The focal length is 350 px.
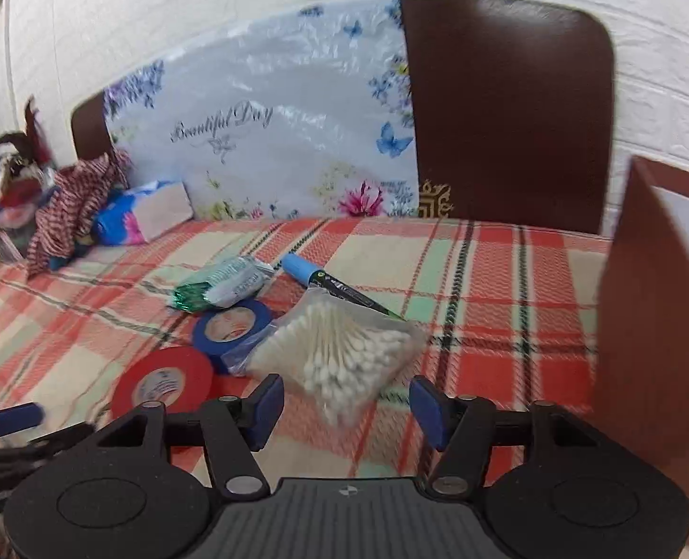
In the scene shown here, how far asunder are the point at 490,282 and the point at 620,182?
0.233 meters

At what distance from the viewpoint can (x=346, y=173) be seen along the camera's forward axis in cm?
38.6

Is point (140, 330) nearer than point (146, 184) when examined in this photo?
Yes

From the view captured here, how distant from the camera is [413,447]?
15.6 centimetres

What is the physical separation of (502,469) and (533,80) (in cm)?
33.1

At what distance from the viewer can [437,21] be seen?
0.266 metres

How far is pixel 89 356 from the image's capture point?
0.785ft

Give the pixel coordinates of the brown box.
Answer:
(653, 345)

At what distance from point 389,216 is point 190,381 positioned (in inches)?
10.87

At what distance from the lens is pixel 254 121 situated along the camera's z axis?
385 mm

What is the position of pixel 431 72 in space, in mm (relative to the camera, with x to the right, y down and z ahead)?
(85, -207, 298)

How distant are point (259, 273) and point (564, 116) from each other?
32.2cm

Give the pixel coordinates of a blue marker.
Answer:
(335, 288)

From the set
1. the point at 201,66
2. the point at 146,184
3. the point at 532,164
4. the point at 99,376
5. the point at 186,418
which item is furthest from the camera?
the point at 146,184

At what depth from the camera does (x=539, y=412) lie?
0.079m

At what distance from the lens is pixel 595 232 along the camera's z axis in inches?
12.24

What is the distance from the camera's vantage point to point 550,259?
0.263 meters

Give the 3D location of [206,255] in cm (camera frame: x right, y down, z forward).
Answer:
(-14.7, -2.7, 35.4)

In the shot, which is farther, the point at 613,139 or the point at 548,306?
the point at 613,139
